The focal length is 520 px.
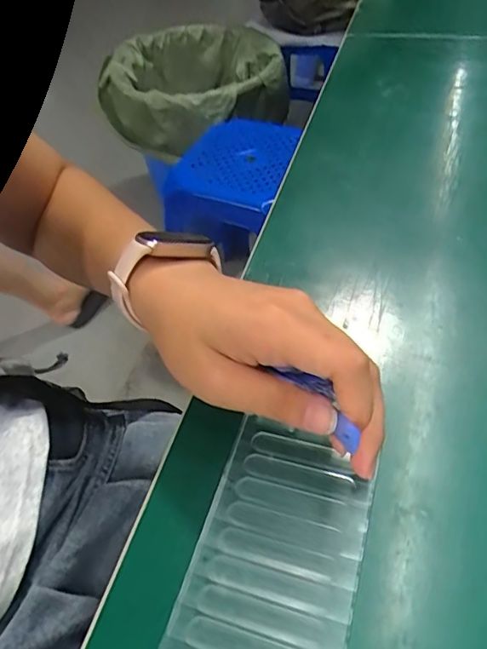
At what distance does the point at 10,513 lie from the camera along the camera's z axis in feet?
1.15

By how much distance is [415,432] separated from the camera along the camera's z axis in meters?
0.26

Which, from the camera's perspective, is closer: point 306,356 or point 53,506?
point 306,356

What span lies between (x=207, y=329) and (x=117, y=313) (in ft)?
3.40

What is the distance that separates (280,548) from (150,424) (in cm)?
24.1

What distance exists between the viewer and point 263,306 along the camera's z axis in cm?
22.0

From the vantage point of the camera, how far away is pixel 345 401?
0.21 metres

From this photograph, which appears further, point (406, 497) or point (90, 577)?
point (90, 577)

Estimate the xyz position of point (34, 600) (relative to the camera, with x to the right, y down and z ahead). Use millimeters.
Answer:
(-130, 171, 323)

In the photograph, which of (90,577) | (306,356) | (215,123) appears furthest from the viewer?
(215,123)

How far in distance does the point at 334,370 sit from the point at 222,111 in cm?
97.8

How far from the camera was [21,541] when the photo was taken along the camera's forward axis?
1.122ft

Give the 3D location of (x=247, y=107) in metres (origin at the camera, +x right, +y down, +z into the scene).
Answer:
(0.008, -0.465, 1.115)

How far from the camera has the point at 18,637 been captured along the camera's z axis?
0.31 m

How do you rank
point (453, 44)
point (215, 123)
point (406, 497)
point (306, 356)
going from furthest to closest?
point (215, 123) > point (453, 44) > point (406, 497) > point (306, 356)

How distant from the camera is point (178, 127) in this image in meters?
1.10

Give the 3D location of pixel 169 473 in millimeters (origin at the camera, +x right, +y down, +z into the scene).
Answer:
(-36, 74, 258)

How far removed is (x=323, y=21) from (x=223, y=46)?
24.4 centimetres

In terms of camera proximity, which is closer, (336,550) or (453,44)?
(336,550)

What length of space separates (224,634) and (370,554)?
0.231ft

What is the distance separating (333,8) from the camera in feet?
3.70

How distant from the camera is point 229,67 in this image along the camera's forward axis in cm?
127.0

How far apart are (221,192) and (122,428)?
601mm
